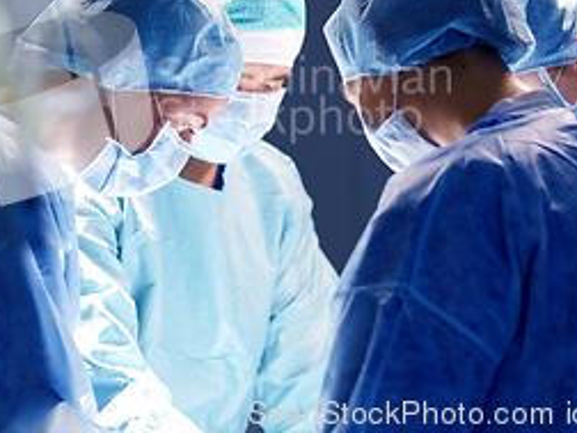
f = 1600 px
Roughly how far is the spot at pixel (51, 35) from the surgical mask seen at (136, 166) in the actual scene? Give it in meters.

0.22 meters.

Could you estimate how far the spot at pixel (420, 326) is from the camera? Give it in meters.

1.73 meters.

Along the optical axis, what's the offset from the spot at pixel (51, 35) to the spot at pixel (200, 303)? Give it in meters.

0.45 meters.

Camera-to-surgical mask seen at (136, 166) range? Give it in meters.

2.14 meters.

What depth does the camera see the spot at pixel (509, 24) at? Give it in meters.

1.90 meters.

